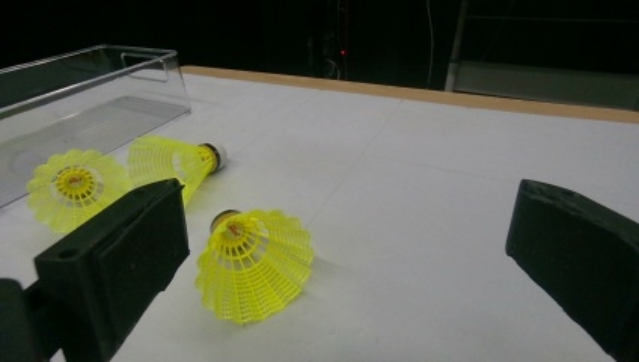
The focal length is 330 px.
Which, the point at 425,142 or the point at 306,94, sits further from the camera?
the point at 306,94

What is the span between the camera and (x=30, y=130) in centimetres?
28.2

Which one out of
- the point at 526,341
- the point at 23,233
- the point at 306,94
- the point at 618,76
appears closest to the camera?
the point at 526,341

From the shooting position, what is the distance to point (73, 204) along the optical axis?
0.241 meters

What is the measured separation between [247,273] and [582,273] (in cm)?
16.7

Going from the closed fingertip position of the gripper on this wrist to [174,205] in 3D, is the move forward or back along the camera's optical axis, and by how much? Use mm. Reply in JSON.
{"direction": "back", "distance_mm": 35}

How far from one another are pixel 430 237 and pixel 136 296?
0.196 meters

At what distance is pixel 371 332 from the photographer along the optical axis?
0.559 feet

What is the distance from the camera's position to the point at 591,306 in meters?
0.069

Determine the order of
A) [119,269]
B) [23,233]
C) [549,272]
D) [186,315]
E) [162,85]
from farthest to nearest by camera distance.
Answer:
[162,85] > [23,233] > [186,315] > [549,272] > [119,269]

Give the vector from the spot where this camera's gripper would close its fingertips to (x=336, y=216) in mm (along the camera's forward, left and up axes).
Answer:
(134, -5, -20)

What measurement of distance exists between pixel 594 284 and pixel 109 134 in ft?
1.335

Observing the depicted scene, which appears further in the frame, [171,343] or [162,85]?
[162,85]

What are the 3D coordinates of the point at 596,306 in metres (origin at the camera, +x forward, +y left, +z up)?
(0.068, -0.058, -0.027)

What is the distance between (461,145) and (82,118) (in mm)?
375

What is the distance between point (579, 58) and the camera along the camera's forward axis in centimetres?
128.1

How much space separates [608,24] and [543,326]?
5.072 feet

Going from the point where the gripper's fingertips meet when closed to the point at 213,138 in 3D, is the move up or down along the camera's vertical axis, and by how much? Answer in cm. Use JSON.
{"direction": "up", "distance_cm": 5.4}

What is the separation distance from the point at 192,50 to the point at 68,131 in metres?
1.171

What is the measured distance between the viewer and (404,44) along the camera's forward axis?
154.9 centimetres

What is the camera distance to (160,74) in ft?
1.250

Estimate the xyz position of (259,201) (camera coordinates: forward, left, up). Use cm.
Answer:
(26.7, 4.8, -1.7)

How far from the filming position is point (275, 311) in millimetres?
182

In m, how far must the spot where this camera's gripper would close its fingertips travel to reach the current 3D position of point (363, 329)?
0.094

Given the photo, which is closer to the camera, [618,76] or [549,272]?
[549,272]

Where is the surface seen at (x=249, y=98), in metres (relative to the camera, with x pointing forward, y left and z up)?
(0.461, 0.098, 0.115)

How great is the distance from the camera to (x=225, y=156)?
1.007 ft
